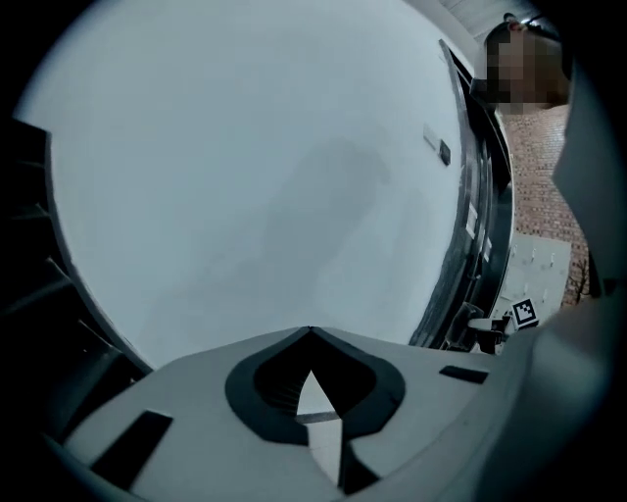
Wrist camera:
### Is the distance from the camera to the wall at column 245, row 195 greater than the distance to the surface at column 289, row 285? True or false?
False.

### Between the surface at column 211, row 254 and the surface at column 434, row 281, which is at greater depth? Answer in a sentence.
The more distant is the surface at column 434, row 281.

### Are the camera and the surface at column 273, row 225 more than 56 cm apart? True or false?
False.

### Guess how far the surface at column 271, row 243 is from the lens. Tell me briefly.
28.6 cm.

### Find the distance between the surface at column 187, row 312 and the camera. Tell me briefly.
About 25.5 cm.

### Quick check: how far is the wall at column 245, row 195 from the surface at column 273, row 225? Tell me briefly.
roughly 7.7 cm

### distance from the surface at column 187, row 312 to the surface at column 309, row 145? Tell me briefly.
Estimated: 44.6 cm.

